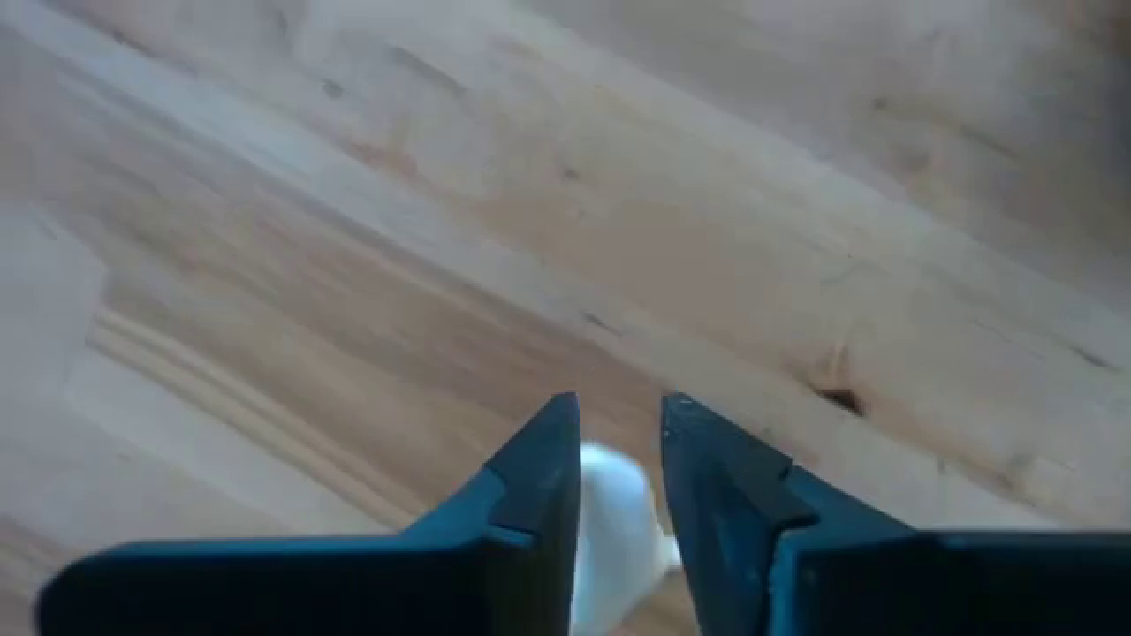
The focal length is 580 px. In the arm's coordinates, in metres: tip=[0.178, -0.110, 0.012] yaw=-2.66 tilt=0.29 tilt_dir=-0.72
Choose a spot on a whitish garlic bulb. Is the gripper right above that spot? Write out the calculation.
Whitish garlic bulb: at (612, 509)
Spot straight below the gripper: (632, 392)
Offset right in the image ≈ -0.004 m
Offset up in the image ≈ -0.026 m
Image right, in the arm's axes = (cos(yaw), sin(yaw)) = (cos(-2.66), sin(-2.66)) = (-0.886, -0.463)
Image up, in the arm's axes = (-sin(yaw), cos(yaw)) = (0.463, -0.886)
Move = offset right × image right + offset up × image up = -0.004 × (-0.886, -0.463) + (-0.026) × (0.463, -0.886) = (-0.008, 0.025) m
New position = tip + move = (0.178, -0.110) + (-0.008, 0.025) = (0.170, -0.085) m
Length of the move = √((-0.008)² + 0.025²) = 0.026 m
Lined up (within 0.02 m)? 0.026 ≥ 0.02, so no
